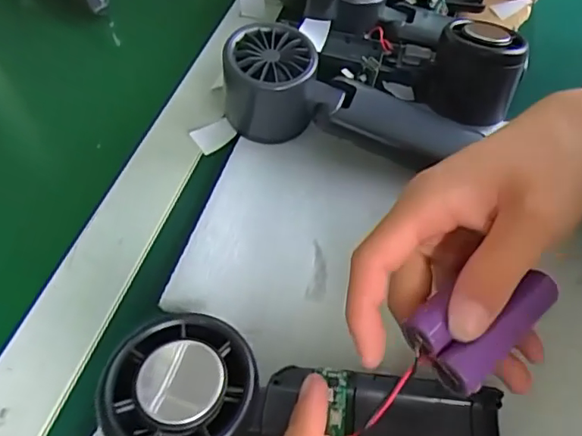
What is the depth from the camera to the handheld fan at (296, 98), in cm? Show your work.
Edge pixels: (228, 37), (443, 158)
Physical span parallel to the image plane ~ 15.2 cm
Span in the image = sqrt((443 - 228)**2 + (158 - 37)**2) = 247 px
Focal length ~ 530 px
Depth = focal length * physical span / span in the image = 530 * 15.2 / 247 = 32.6 cm
